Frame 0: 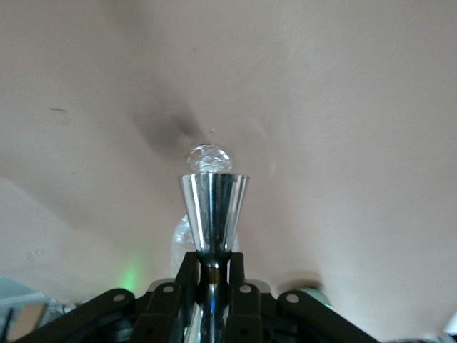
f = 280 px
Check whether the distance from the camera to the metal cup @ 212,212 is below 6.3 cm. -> Nope.
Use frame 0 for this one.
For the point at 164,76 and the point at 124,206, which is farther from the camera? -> The point at 124,206.
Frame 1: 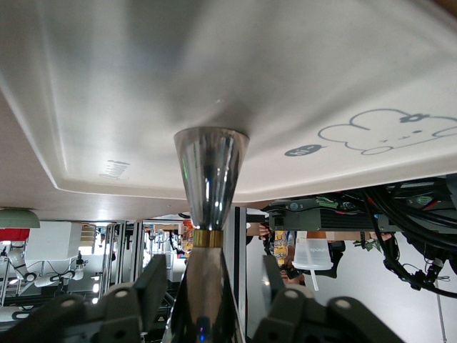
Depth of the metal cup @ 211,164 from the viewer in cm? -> ~13.8 cm.
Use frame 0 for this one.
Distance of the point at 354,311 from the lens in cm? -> ~90.2 cm.
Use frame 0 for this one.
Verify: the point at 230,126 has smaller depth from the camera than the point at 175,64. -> Nope.
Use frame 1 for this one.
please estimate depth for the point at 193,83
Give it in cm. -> ~9.4 cm.
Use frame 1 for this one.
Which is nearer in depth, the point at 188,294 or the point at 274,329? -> The point at 274,329.
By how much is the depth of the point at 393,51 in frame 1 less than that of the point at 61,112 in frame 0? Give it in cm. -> 28.0 cm.
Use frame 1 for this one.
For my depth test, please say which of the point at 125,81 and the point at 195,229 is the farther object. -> The point at 195,229.
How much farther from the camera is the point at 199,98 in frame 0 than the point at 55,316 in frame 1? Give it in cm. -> 24.7 cm.
